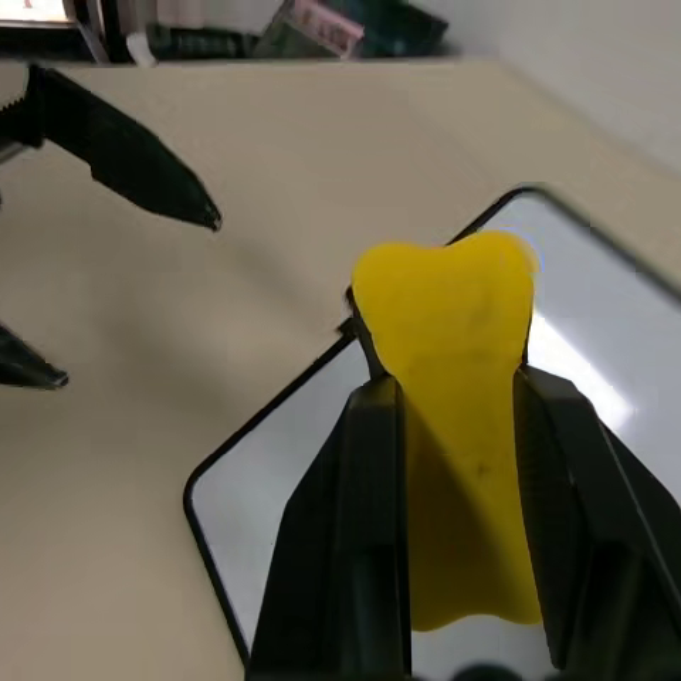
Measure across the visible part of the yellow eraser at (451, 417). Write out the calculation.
Real size ≈ 6.6 cm
Edges: (441, 247), (464, 615)
Size in the image = √((464 - 441)² + (615 - 247)²) = 369 px
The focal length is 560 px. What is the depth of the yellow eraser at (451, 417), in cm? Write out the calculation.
Distance = focal length · real size / size in the image = 560 · 6.6 / 369 = 10.0 cm
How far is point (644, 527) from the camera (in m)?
0.064
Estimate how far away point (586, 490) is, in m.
0.067
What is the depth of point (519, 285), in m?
0.106
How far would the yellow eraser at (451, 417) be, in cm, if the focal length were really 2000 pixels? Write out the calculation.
Distance = focal length · real size / size in the image = 2000 · 6.6 / 369 = 35.8 cm
